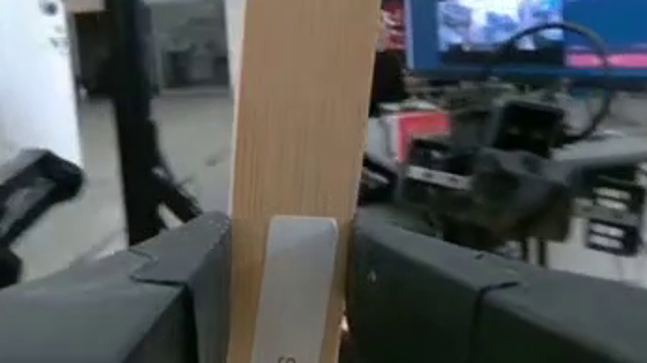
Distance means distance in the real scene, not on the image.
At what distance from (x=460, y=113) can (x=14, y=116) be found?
4.053 meters

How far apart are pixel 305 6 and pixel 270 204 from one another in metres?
0.032

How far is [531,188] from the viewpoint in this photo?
454 mm

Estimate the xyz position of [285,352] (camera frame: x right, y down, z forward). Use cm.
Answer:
(-0.7, 2.9, 10.7)

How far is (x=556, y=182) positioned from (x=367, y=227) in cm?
39.3

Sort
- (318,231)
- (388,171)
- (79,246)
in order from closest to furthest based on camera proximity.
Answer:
(318,231) < (388,171) < (79,246)

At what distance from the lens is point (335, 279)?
105 mm

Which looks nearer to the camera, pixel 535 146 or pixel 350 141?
pixel 350 141

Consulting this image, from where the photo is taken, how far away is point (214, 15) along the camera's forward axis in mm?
5167

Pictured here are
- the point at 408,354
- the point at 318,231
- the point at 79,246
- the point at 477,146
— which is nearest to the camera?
the point at 408,354

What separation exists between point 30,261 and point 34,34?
1608 mm

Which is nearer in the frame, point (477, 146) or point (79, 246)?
point (477, 146)

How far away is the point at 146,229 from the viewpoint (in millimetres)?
689

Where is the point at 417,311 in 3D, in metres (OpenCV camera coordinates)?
(0.011, 0.016, 0.078)

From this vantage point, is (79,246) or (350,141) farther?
(79,246)

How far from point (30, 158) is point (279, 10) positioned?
0.913 m

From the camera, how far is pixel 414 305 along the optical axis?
7.9cm

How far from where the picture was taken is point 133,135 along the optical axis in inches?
26.22

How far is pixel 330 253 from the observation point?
10.3cm

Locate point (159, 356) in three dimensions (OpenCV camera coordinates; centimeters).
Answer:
(-1.3, 1.4, 4.8)

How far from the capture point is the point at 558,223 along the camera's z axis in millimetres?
476

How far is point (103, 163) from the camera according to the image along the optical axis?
200.34 inches
